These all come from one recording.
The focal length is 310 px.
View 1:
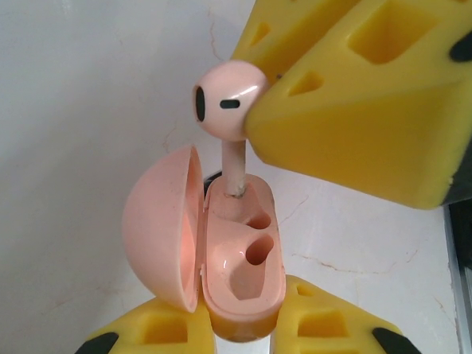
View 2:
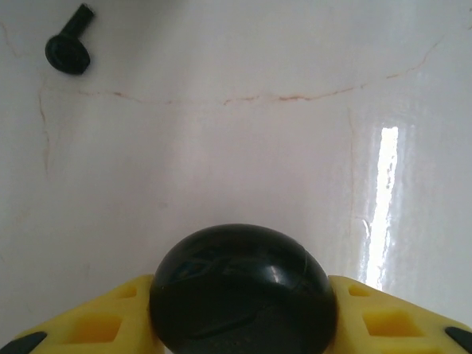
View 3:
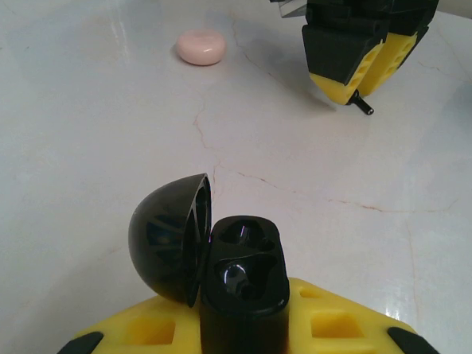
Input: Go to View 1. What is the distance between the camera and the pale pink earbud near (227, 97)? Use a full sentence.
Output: The depth of the pale pink earbud near (227, 97) is 5.9 cm.
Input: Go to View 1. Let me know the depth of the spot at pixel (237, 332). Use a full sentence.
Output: The range from the camera to the spot at pixel (237, 332) is 7.2 cm.
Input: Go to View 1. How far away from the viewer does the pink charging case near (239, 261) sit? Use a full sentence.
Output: The camera is separated from the pink charging case near (239, 261) by 8.0 cm.
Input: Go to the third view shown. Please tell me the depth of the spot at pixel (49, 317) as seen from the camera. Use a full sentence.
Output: The distance between the lens and the spot at pixel (49, 317) is 15.2 cm.
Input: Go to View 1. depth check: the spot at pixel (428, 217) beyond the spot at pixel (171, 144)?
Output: yes
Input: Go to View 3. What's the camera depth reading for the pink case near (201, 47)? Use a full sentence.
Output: In camera coordinates, the pink case near (201, 47) has a depth of 29.9 cm.
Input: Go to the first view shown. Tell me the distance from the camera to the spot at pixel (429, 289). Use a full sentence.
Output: In camera coordinates, the spot at pixel (429, 289) has a depth of 25.0 cm.
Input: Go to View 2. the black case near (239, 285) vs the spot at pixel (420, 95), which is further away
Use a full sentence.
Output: Comparing the spot at pixel (420, 95) and the black case near (239, 285), the more distant object is the spot at pixel (420, 95).
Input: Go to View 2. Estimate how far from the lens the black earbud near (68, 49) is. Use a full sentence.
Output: The black earbud near (68, 49) has a depth from the camera of 13.3 cm.
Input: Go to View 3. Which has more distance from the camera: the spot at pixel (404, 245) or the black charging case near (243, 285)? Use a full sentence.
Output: Out of the black charging case near (243, 285) and the spot at pixel (404, 245), the one further from the camera is the spot at pixel (404, 245).
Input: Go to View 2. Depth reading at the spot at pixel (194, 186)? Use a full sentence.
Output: The spot at pixel (194, 186) lies at roughly 13.1 cm from the camera.
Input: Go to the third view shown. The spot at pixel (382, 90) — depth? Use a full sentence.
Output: Along the camera's viewing axis, the spot at pixel (382, 90) is 31.1 cm out.
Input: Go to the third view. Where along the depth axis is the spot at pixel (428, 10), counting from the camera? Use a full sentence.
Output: In camera coordinates, the spot at pixel (428, 10) has a depth of 23.1 cm.
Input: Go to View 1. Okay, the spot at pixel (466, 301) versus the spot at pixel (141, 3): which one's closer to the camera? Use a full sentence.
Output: The nearer to the camera, of the spot at pixel (466, 301) and the spot at pixel (141, 3), is the spot at pixel (466, 301).
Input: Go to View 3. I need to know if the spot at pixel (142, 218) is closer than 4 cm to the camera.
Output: no
